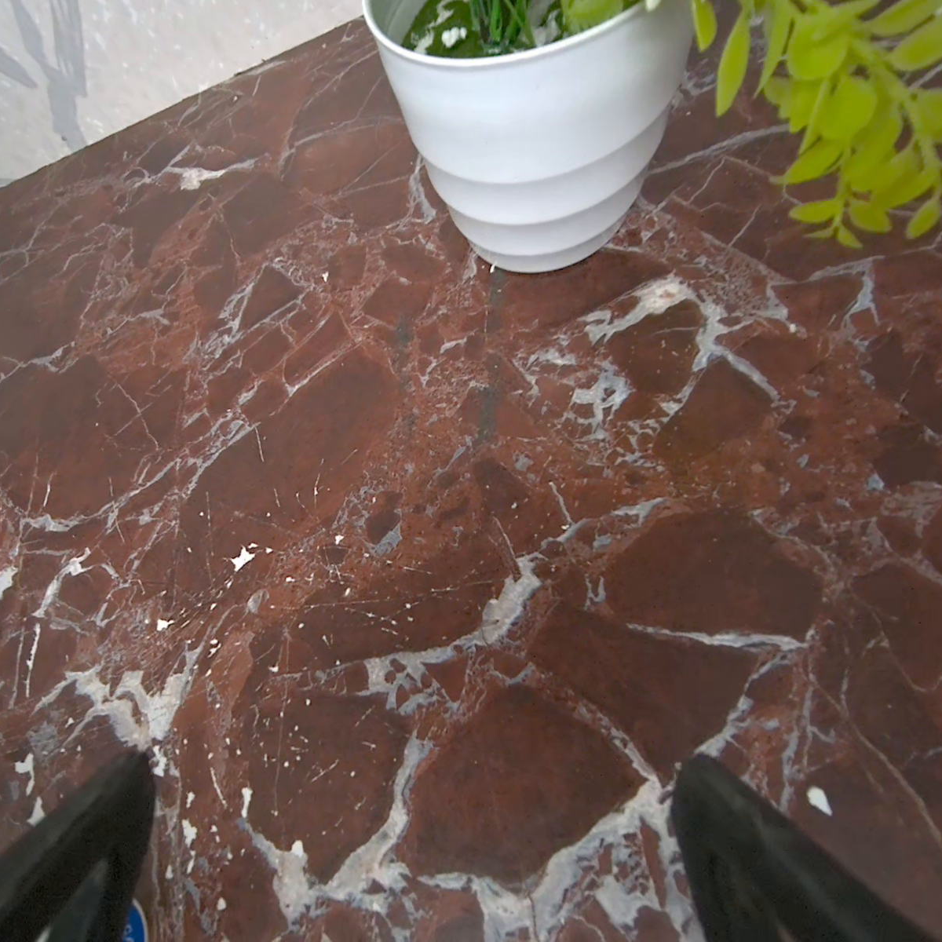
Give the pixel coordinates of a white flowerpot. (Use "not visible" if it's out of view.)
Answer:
(x=535, y=163)
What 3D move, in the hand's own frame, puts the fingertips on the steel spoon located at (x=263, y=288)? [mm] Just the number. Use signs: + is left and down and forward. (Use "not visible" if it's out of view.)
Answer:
not visible
